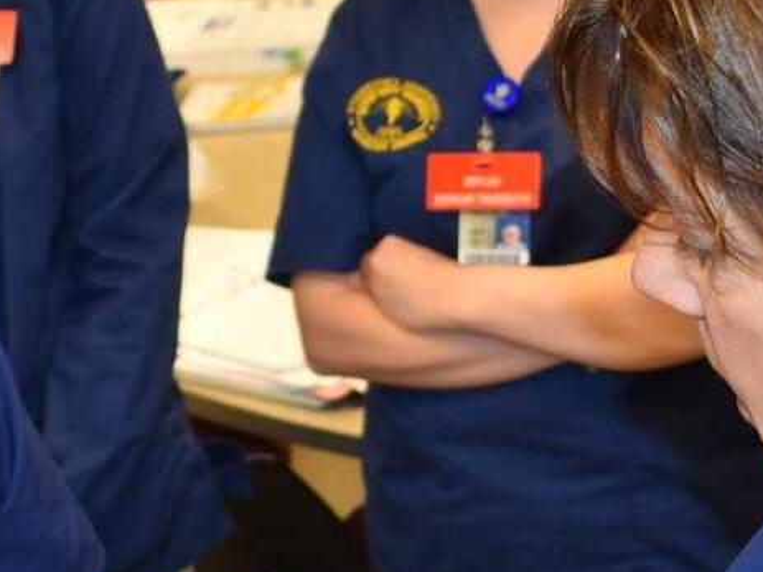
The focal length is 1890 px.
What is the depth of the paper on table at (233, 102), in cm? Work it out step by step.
Edge pixels: (179, 106), (300, 95)
True size ≈ 19.7 cm
Apparent size = √((300 − 179)² + (106 − 95)²) = 121 px
Distance from the camera = focal length × true size ÷ apparent size = 1890 × 19.7 ÷ 121 = 307.7 cm
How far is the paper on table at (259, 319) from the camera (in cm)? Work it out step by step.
Edge pixels: (192, 381), (356, 382)
True size ≈ 20.9 cm
Apparent size = √((356 − 192)² + (382 − 381)²) = 164 px
Distance from the camera = focal length × true size ÷ apparent size = 1890 × 20.9 ÷ 164 = 240.9 cm
